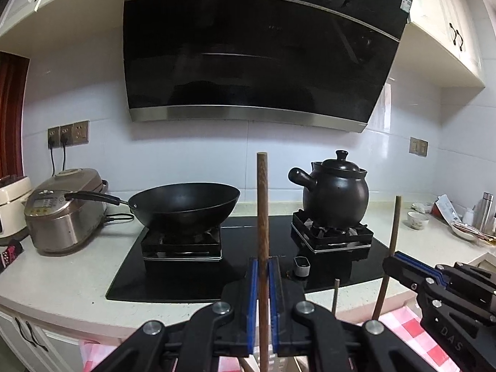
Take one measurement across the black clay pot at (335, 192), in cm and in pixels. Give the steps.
Physical span ≈ 20.5 cm
Edge pixels: (322, 162), (348, 227)
Span in the image = √((348 − 322)² + (227 − 162)²) = 70 px
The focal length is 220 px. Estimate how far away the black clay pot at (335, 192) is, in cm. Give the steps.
Depth = focal length × physical span ÷ span in the image = 220 × 20.5 ÷ 70 = 64.4 cm
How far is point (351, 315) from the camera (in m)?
0.42
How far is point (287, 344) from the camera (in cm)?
6.5
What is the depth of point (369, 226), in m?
0.82
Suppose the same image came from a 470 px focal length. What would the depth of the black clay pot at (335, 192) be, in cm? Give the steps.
Depth = focal length × physical span ÷ span in the image = 470 × 20.5 ÷ 70 = 137.6 cm
